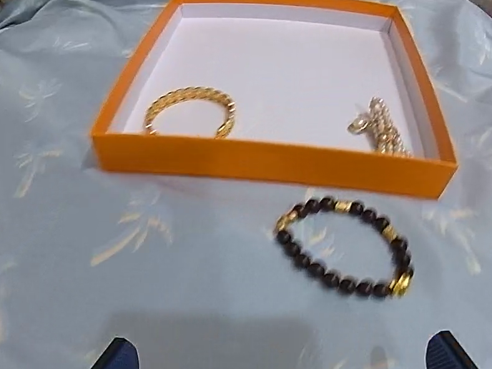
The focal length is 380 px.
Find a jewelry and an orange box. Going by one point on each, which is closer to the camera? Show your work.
Jewelry: at (333, 278), depth ≈ 17.2 cm
Orange box: at (291, 58), depth ≈ 29.0 cm
Compare the depths: 17.2 < 29.0
Closer: jewelry
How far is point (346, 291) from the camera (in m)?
0.170
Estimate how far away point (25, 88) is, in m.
0.257
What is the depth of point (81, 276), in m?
0.163
